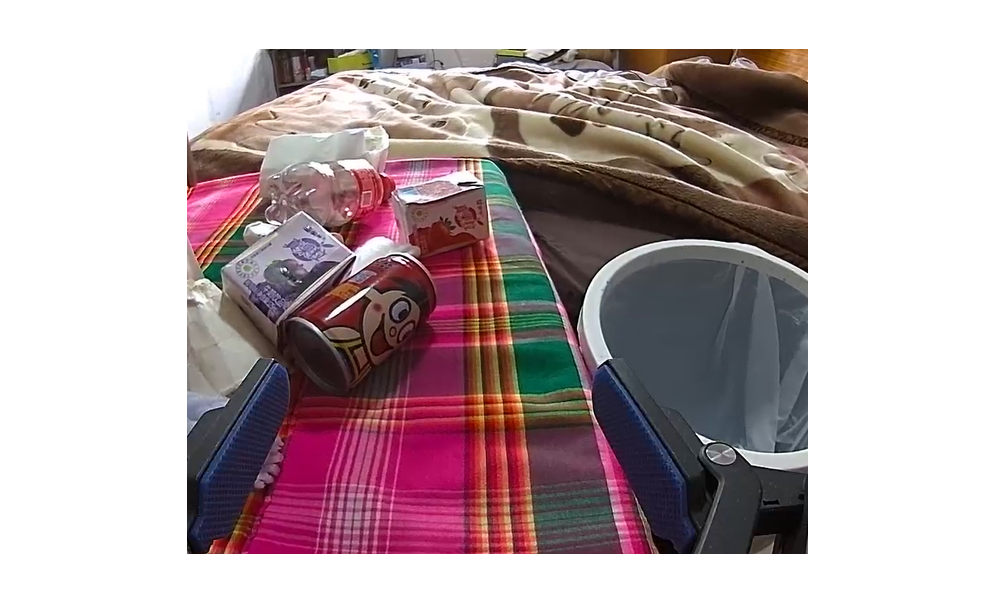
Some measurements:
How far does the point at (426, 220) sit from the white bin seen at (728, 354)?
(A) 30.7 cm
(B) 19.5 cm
A
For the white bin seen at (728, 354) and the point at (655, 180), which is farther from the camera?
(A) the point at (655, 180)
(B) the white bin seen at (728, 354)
A
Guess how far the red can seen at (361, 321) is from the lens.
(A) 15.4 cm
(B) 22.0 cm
B
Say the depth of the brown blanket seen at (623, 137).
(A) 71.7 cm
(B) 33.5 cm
A
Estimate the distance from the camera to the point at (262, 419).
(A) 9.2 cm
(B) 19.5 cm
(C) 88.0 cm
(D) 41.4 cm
A
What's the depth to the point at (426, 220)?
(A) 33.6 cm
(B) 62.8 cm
A
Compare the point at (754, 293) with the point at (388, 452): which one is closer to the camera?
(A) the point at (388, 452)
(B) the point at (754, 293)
A
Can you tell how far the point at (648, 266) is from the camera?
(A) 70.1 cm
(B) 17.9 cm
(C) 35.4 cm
C
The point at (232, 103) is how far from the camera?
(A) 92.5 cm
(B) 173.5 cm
B
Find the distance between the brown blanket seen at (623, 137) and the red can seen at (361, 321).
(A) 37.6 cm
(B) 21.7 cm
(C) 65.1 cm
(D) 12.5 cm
C
